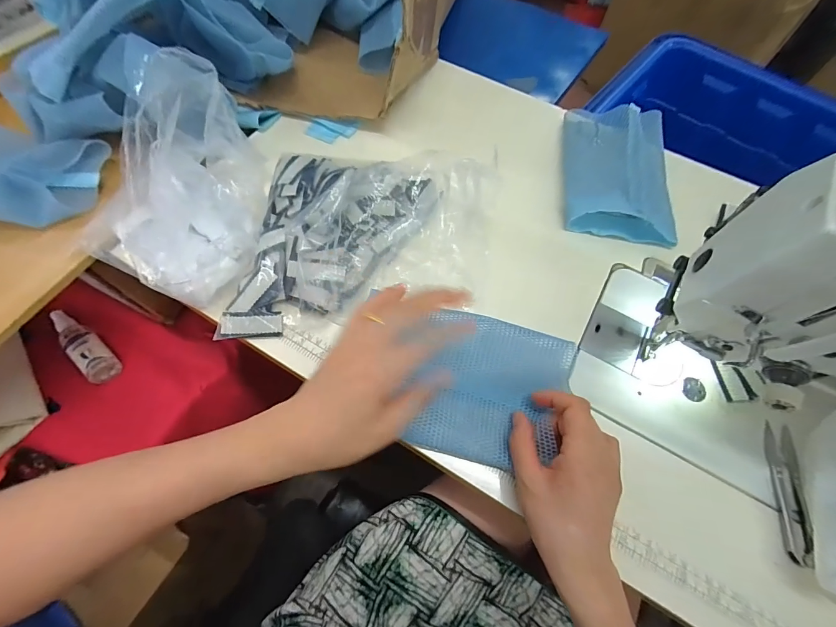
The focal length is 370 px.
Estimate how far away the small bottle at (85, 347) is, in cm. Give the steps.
Endpoints: (52, 310), (111, 379)
Physical span ≈ 12.4 cm
Span in pixels = √((111 − 52)² + (379 − 310)²) = 91 px
Depth = focal length × physical span ÷ span in pixels = 370 × 12.4 ÷ 91 = 50.4 cm
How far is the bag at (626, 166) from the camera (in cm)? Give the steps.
Endpoints: (629, 104), (629, 242)
Physical span ≈ 17.9 cm
Span in pixels = 242 − 104 = 138 px
Depth = focal length × physical span ÷ span in pixels = 370 × 17.9 ÷ 138 = 48.0 cm
